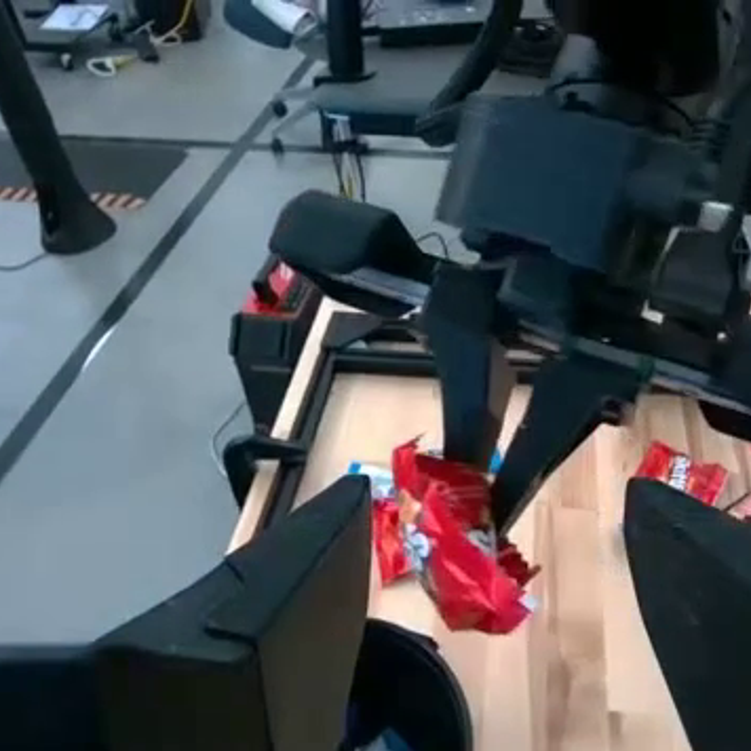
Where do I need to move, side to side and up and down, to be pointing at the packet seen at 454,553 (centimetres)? left 0.6, down 5.7
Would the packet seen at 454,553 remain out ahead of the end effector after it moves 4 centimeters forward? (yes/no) yes
